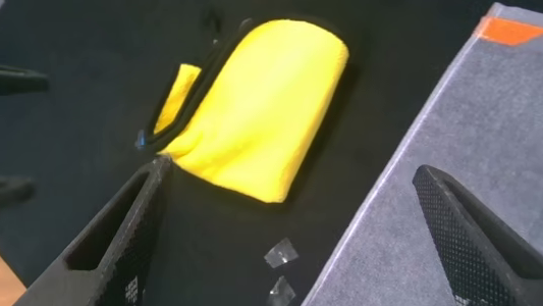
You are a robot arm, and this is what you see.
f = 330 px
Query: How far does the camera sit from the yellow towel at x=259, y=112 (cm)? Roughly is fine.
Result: It's 28cm away.
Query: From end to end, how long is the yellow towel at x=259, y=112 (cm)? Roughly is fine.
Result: About 16cm, I think.
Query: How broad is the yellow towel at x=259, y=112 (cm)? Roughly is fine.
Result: I'd say 10cm.
